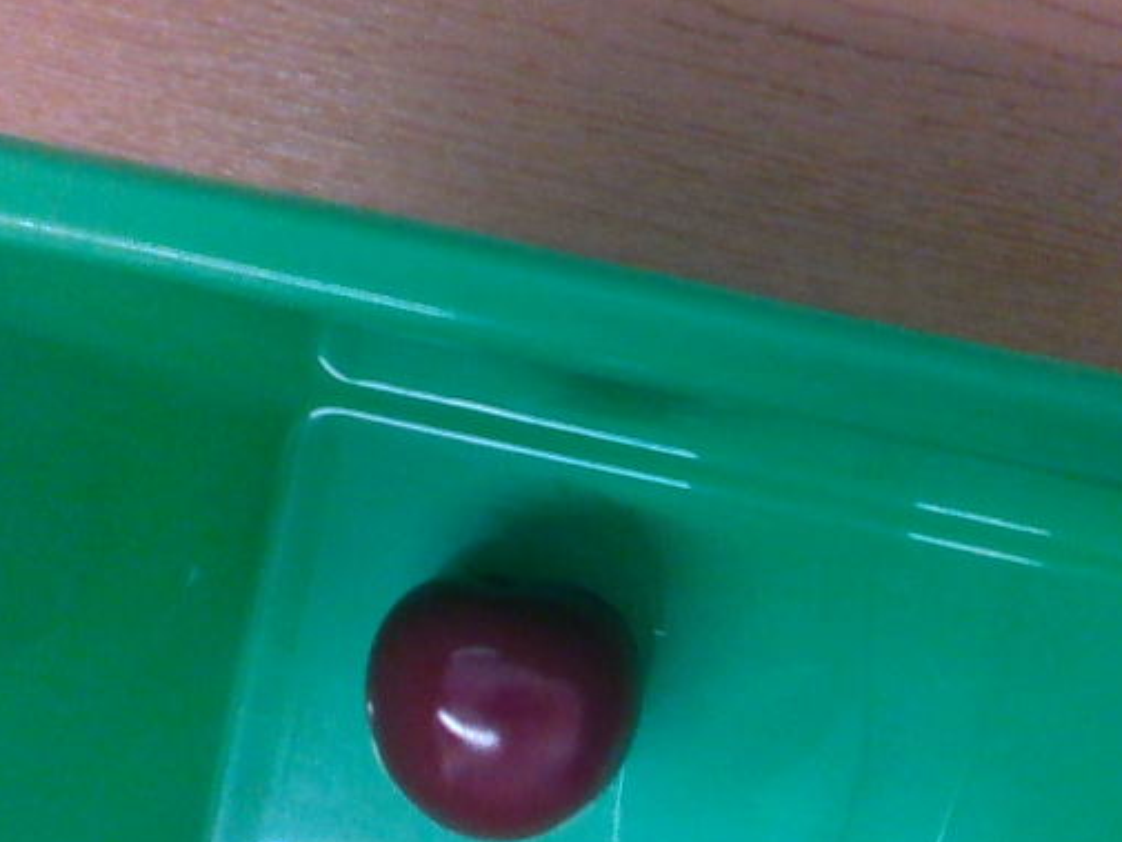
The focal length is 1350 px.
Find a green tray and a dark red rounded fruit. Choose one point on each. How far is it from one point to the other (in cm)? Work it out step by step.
Green tray: at (983, 609), depth ≈ 28.8 cm
Dark red rounded fruit: at (503, 685), depth ≈ 25.1 cm
Offset across the image ≈ 9.9 cm
Depth offset = 28.8 − 25.1 = 3.7 cm
Straight-line distance = √(offset across the image² + depth offset²) = √(9.9² + 3.7²) = 10.6 cm
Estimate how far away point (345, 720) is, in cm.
29.8
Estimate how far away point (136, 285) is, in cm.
17.8
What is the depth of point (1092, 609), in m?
0.287
